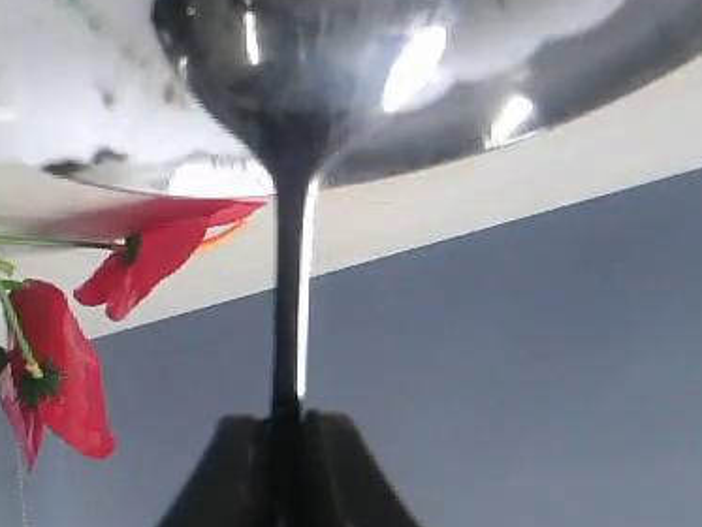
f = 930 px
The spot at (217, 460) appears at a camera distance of 10 cm.
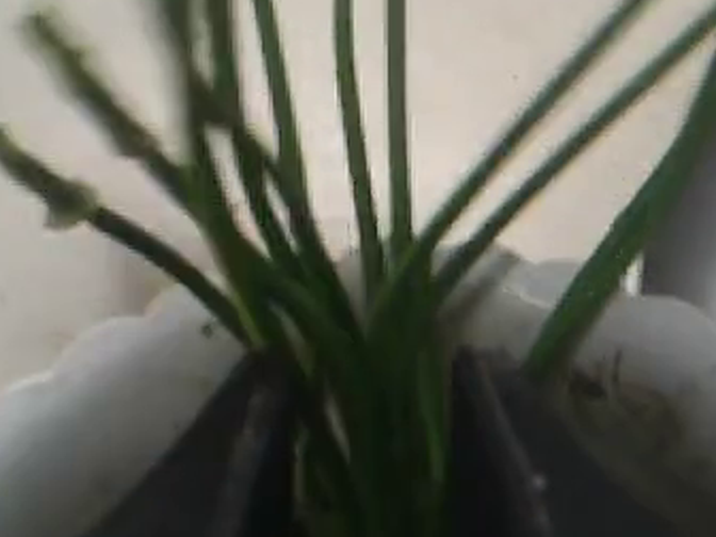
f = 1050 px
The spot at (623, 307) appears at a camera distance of 14 cm.
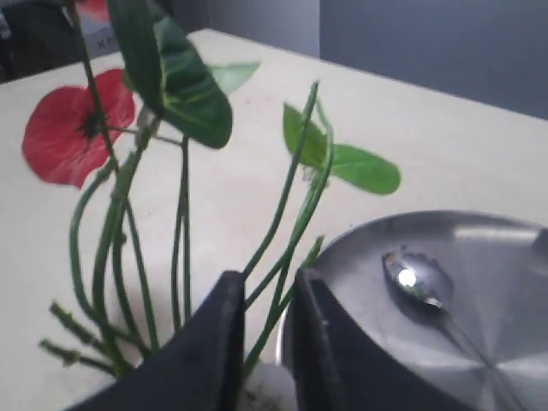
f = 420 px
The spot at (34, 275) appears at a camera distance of 35 cm.
